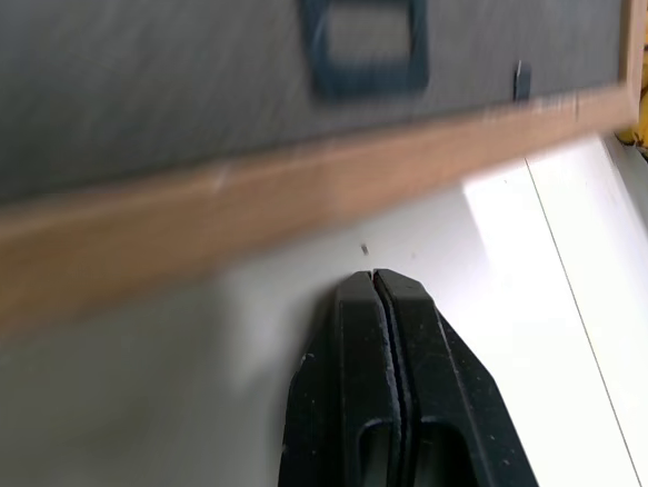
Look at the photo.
What's the depth to pixel x=357, y=120, in cm? -> 7.7
What depth does the camera see pixel x=442, y=36 at, in cm? -> 8.9
Pixel x=608, y=205 and pixel x=90, y=377: which is further from the camera? -> pixel x=608, y=205
Between pixel x=252, y=129 and pixel x=608, y=205, what's the distance, in cm? -> 26.9
Determine whether pixel x=252, y=129 is positioned at a distance of less than 10 centimetres from the camera. (yes/no) -> Yes.
